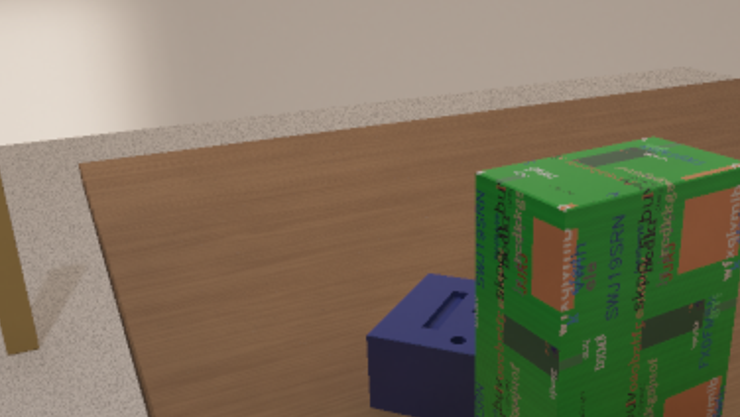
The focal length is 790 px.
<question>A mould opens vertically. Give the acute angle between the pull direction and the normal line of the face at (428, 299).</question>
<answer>about 1°</answer>
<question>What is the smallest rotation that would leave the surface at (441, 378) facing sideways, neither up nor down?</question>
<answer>about 0°</answer>
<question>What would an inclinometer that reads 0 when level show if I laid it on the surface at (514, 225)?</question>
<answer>about 90°</answer>
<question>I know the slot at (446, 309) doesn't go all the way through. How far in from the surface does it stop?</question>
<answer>about 0.2 inches</answer>
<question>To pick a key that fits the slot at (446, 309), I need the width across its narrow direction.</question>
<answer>about 0.4 inches</answer>
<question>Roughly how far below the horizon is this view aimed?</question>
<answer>about 19°</answer>
